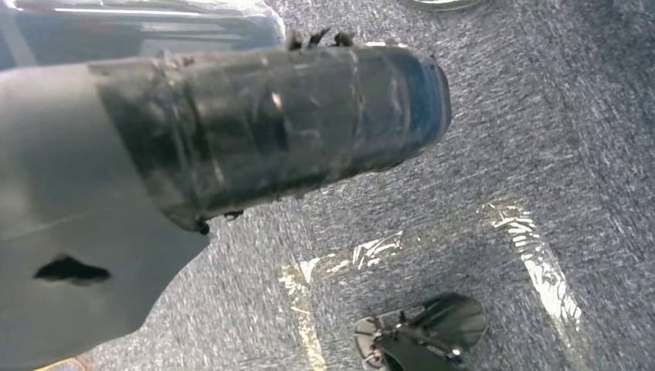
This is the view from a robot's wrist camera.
Query: Compute the depth of pixel [487, 35] in camera coordinates. I need it in centimetres. A rough figure will do.
Result: Seen from the camera, pixel [487, 35] lies at a depth of 16 cm.
Query: please estimate depth for pixel [479, 132]
I need it in centimetres. A rough figure will do.
Result: The picture puts pixel [479, 132] at a depth of 16 cm.
Query: Tell me the distance between the camera and pixel [479, 134]. I need it in centimetres. A rough figure will do.
Result: The camera sees pixel [479, 134] at a depth of 16 cm.
Query: Between pixel [487, 35] and pixel [479, 132], what's the distance? I need it in centimetres. A rough figure will do.
Result: The Euclidean distance from pixel [487, 35] to pixel [479, 132] measures 5 cm.
